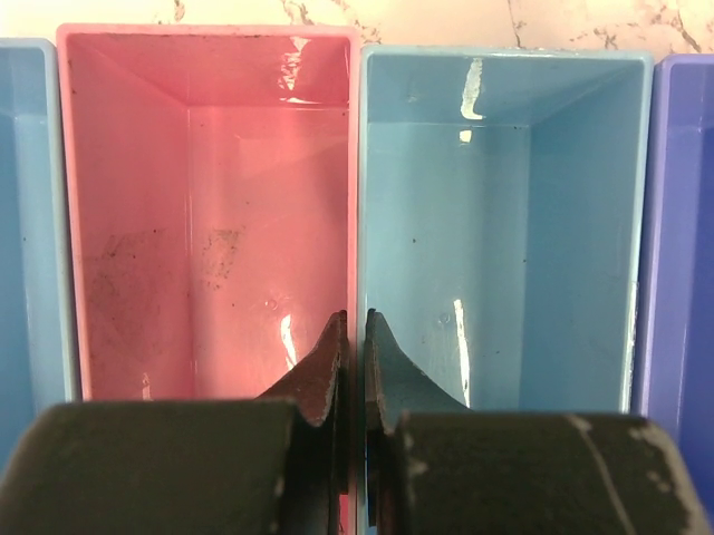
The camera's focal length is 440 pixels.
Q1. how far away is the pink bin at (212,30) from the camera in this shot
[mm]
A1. 108 millimeters.

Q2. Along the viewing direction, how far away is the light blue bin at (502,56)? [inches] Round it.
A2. 5 inches.

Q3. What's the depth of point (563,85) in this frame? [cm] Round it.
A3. 13 centimeters.

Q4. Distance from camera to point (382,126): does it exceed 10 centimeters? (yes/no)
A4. Yes.

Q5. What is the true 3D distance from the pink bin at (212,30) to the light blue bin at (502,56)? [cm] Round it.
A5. 8 centimeters.

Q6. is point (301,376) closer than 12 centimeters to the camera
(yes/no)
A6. Yes.

